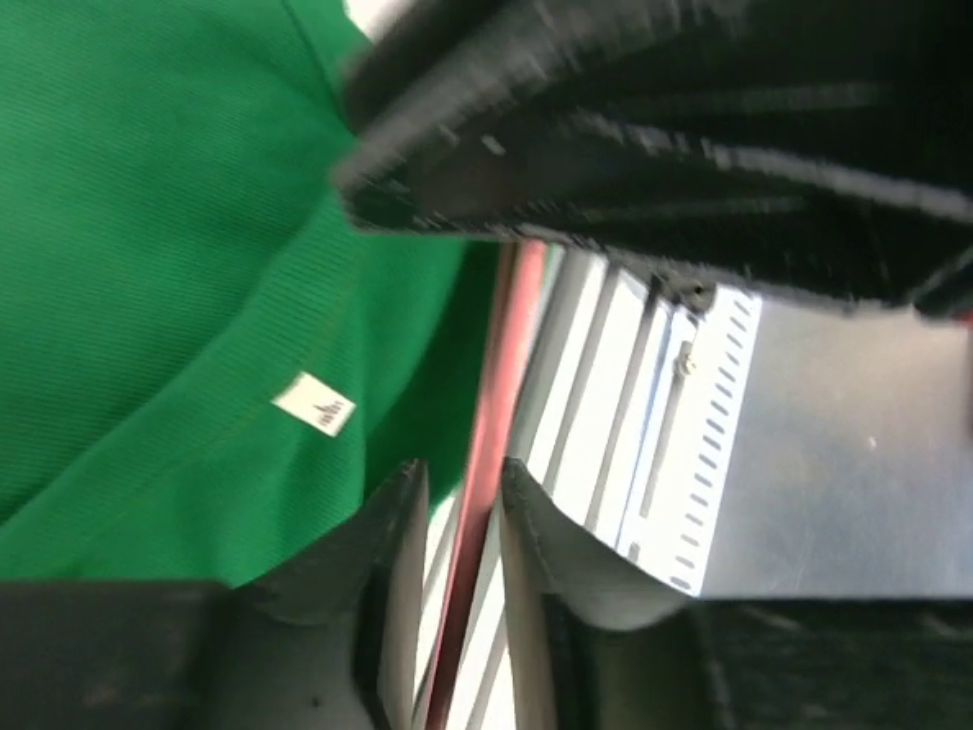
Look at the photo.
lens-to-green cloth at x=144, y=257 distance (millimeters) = 175
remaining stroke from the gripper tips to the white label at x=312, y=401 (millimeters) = 41
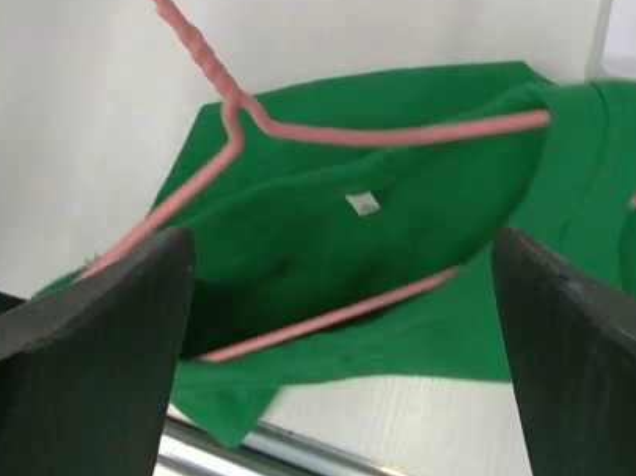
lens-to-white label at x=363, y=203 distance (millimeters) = 335
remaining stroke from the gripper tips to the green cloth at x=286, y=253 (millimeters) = 99
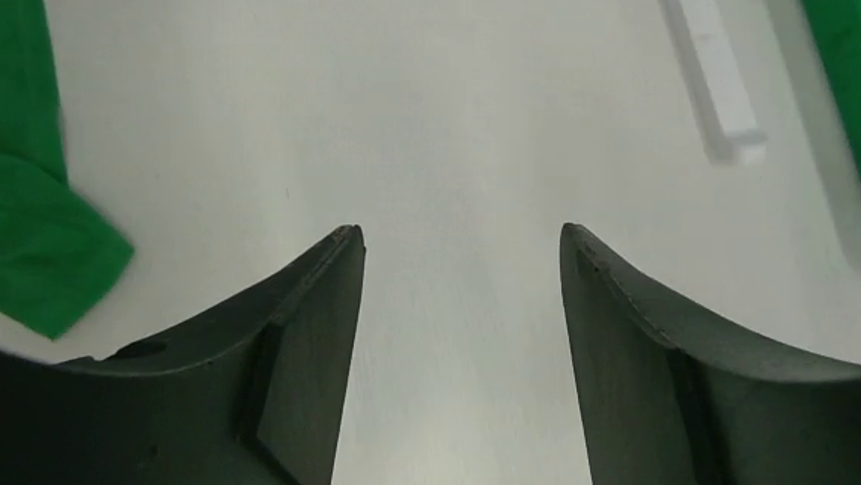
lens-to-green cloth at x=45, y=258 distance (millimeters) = 355
